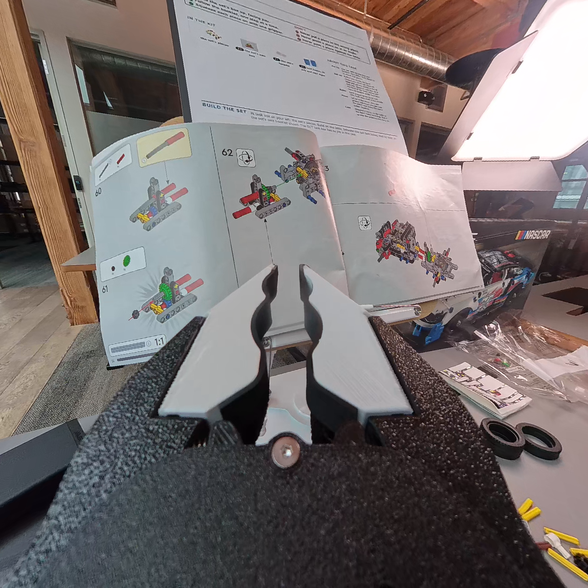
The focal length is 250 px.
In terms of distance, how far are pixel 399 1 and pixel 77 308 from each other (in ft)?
16.370

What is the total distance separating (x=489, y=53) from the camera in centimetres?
151.4

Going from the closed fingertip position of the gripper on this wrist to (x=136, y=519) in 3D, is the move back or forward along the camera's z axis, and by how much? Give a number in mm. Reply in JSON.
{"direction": "back", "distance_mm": 110}

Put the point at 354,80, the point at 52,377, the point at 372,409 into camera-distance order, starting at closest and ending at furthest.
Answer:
the point at 372,409 < the point at 354,80 < the point at 52,377

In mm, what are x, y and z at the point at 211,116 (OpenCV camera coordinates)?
(-81, -175, 243)

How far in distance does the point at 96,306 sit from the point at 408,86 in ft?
16.938

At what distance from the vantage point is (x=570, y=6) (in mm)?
274

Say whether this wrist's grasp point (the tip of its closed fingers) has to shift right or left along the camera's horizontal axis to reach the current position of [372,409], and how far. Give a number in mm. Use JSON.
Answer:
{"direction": "right", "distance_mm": 20}

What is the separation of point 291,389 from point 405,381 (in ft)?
1.114

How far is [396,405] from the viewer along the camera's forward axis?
6.5 cm

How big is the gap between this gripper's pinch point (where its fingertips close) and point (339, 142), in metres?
0.234

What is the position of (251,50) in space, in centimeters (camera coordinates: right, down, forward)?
(-4.9, -28.1, 28.5)

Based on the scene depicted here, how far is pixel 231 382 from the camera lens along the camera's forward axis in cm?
7.0

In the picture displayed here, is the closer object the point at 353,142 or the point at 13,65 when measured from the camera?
the point at 353,142

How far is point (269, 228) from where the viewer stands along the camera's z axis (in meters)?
0.226

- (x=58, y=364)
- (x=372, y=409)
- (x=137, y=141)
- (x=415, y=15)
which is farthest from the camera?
(x=415, y=15)

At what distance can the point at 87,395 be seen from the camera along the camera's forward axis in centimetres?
128.8

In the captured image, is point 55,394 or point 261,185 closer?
point 261,185

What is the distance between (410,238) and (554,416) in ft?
1.121

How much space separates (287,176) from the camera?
0.236 m

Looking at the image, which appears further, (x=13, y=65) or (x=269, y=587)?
(x=13, y=65)

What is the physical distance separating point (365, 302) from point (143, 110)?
12.578ft

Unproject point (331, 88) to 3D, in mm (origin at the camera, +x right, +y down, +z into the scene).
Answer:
(48, -267, 321)

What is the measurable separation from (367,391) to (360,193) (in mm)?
262

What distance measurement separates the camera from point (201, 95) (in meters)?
0.244

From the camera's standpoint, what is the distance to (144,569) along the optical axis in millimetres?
38

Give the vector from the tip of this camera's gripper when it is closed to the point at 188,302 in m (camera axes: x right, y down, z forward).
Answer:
(-0.085, 0.021, 0.046)
